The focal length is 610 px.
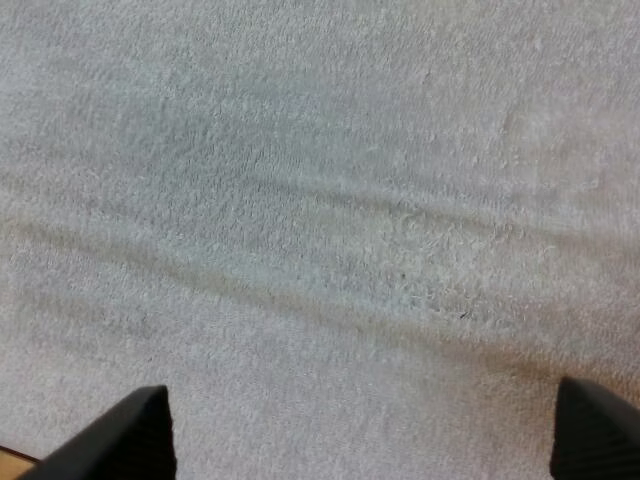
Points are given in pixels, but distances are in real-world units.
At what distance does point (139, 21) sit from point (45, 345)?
9.07 inches

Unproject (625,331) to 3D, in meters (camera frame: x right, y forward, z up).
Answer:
(0.153, 0.315, -0.042)

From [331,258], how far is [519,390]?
0.13 metres

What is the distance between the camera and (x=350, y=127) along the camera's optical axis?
381mm

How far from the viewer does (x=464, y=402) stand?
0.32 m

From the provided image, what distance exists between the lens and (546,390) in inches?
12.37

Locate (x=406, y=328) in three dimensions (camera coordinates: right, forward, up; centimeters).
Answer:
(4.4, 33.9, -4.4)

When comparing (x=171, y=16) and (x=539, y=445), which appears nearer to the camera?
(x=539, y=445)

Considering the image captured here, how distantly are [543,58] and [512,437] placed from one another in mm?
209

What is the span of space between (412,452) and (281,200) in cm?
16.8

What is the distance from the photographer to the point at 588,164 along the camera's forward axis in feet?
1.09

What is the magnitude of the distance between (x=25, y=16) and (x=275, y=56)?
21.0 cm

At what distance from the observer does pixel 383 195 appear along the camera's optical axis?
14.43 inches

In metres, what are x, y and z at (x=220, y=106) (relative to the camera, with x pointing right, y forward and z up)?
(-0.071, 0.406, 0.095)

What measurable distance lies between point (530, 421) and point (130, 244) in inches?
10.39

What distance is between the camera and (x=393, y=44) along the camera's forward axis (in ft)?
1.24

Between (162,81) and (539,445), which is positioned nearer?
(539,445)

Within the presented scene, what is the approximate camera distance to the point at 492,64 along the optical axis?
1.171 ft

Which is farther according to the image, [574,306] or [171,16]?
[171,16]

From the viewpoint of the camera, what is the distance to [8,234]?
0.43 meters

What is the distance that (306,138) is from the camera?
0.39 meters
